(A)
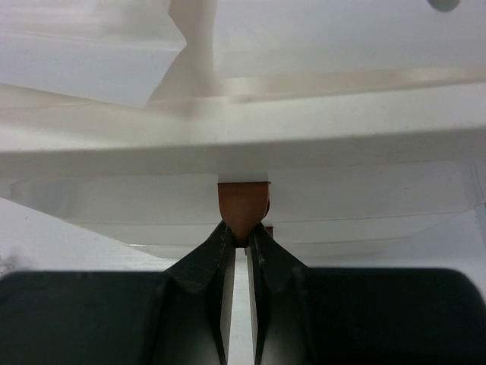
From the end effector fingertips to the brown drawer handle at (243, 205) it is 33 millimeters.
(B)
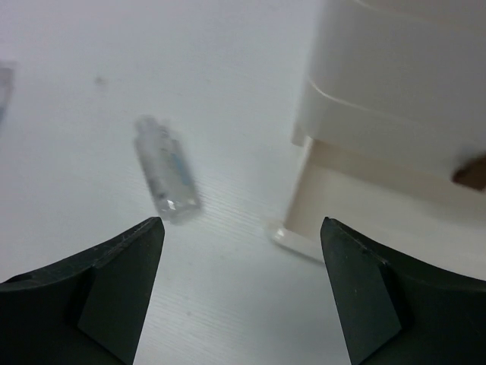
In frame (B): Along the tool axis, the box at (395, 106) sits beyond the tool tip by 66 millimeters.
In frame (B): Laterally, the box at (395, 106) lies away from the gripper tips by 90 millimeters right.
